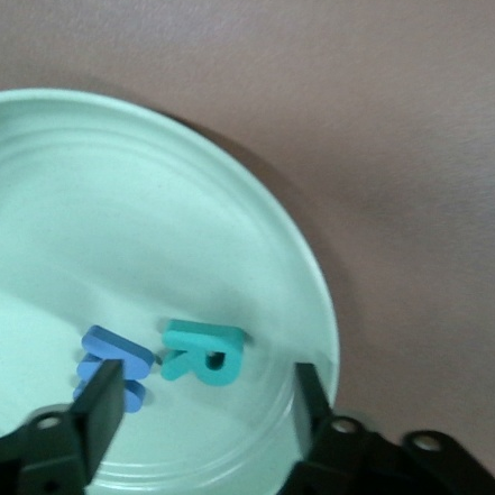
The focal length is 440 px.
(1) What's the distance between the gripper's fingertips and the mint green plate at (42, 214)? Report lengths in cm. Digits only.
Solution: 9.8
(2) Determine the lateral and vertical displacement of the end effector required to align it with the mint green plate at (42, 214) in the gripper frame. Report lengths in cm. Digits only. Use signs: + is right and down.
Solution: [-6.9, -6.7]
